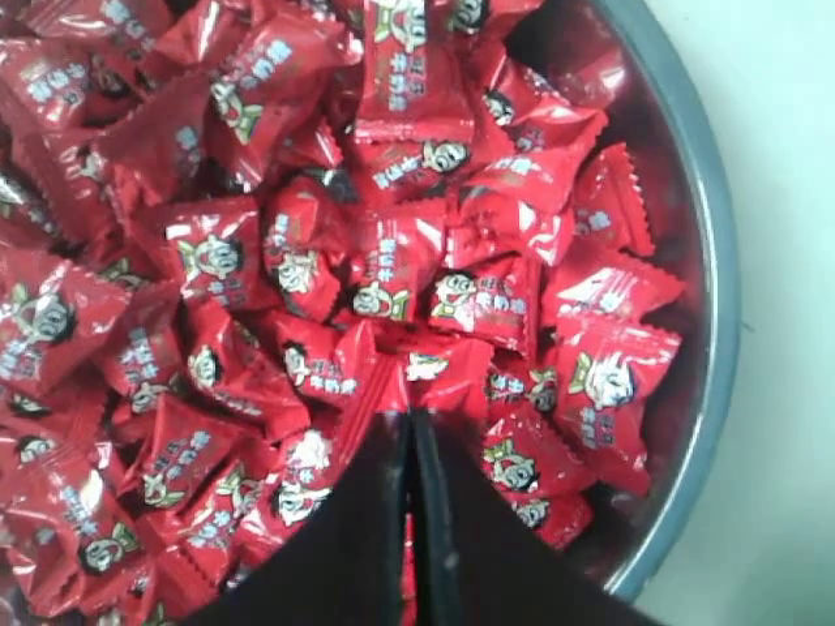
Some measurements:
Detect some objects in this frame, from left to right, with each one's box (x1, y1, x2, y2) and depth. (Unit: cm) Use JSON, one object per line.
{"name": "red wrapped candy", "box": [0, 250, 129, 398], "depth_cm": 15.3}
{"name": "red wrapped candy", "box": [0, 38, 137, 134], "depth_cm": 15.3}
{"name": "red wrapped candy", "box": [0, 449, 146, 617], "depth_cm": 17.0}
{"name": "red wrapped candy", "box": [20, 0, 172, 83], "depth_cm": 15.0}
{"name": "red wrapped candy", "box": [94, 283, 184, 413], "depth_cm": 16.8}
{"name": "red wrapped candy", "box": [94, 73, 210, 220], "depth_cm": 14.0}
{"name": "red wrapped candy", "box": [155, 196, 269, 310], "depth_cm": 16.2}
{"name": "red wrapped candy", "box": [188, 301, 309, 441], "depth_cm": 16.6}
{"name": "red wrapped candy", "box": [258, 313, 377, 408], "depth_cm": 16.8}
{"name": "red wrapped candy", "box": [351, 201, 446, 322], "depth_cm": 16.7}
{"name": "red wrapped candy", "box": [354, 0, 474, 143], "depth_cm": 14.8}
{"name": "red wrapped candy", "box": [429, 256, 540, 359], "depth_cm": 16.9}
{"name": "red wrapped candy", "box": [474, 42, 608, 158], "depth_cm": 15.9}
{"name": "red wrapped candy", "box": [481, 404, 595, 498], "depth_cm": 17.0}
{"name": "red wrapped candy", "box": [485, 352, 557, 424], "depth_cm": 17.0}
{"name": "red wrapped candy", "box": [505, 494, 594, 550], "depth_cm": 17.1}
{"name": "round metal bowl", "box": [509, 0, 740, 601], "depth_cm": 14.6}
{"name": "red wrapped candy", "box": [541, 239, 684, 326], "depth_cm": 16.3}
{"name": "red wrapped candy", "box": [556, 314, 681, 494], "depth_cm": 15.7}
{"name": "red wrapped candy", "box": [571, 143, 655, 257], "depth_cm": 16.4}

